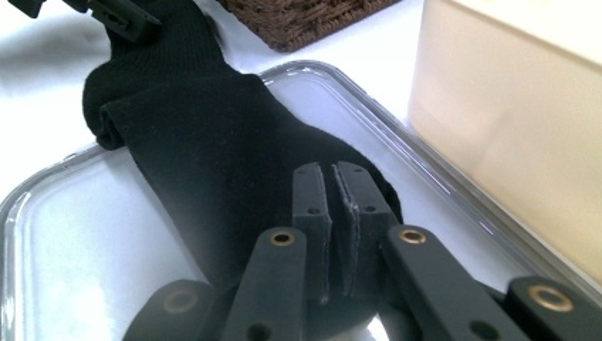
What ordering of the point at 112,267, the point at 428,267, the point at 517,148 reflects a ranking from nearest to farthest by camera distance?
the point at 428,267, the point at 517,148, the point at 112,267

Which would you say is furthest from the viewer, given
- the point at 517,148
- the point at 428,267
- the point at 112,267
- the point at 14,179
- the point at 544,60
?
the point at 14,179

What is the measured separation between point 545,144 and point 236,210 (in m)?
0.113

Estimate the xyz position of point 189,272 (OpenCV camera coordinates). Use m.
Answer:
(-0.043, 0.039, 0.119)

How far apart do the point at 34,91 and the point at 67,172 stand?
96 mm

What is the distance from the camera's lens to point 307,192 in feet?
0.274

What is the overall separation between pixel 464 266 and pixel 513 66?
76 mm

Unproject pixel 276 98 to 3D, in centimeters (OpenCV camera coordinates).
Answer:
(-1.4, -4.2, 18.1)

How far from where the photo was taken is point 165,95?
170 mm

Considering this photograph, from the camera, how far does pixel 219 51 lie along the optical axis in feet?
0.696

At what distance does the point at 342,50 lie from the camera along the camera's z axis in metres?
0.213

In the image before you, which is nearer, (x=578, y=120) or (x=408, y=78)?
(x=578, y=120)

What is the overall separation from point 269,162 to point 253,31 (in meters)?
0.132

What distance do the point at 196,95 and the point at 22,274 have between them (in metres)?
0.116

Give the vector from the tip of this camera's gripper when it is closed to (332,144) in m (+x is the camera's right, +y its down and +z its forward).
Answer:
(0.006, -0.019, 0.034)

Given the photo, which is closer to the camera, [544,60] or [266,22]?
[544,60]

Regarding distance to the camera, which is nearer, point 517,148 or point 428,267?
point 428,267

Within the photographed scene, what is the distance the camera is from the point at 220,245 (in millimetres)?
118

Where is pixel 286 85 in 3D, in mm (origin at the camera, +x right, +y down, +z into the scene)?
(-9, -53, 195)

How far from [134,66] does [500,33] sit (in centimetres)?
20.0

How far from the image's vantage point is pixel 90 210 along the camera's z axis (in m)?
0.154

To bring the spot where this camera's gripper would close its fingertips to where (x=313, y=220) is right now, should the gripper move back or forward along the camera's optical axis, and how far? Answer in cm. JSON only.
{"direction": "back", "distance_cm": 4.0}

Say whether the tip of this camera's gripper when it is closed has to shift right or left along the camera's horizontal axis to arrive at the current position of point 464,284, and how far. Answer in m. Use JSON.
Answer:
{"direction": "right", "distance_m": 0.019}

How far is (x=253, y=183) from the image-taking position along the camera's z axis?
0.135 metres

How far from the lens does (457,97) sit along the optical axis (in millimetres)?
124

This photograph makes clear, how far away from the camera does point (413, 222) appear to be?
13.5cm

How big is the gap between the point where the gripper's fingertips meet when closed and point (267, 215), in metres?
0.026
